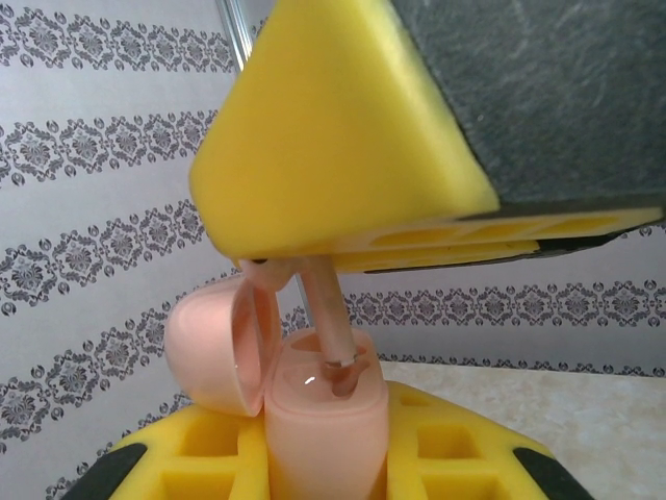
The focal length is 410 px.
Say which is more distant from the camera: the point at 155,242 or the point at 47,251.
The point at 155,242.

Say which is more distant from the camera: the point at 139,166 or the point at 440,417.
The point at 139,166.

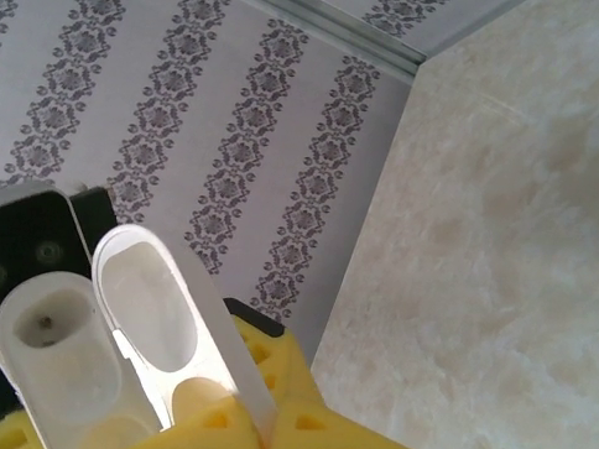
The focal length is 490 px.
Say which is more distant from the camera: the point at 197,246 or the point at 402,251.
The point at 197,246.

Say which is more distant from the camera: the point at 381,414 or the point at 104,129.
The point at 104,129.

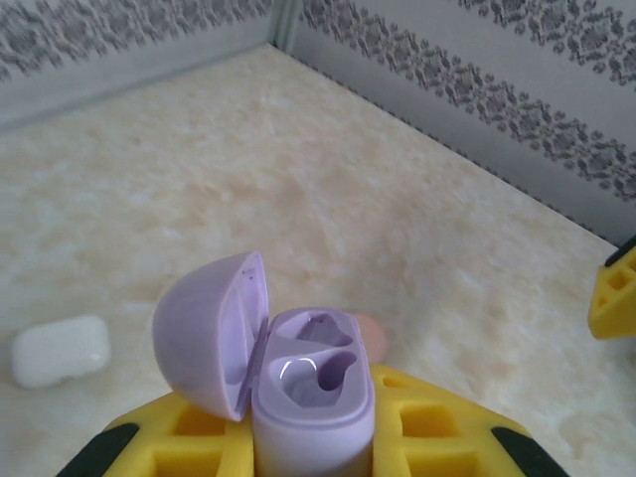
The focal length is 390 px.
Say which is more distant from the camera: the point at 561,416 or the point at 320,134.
The point at 320,134.

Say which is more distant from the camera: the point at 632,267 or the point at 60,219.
The point at 60,219.

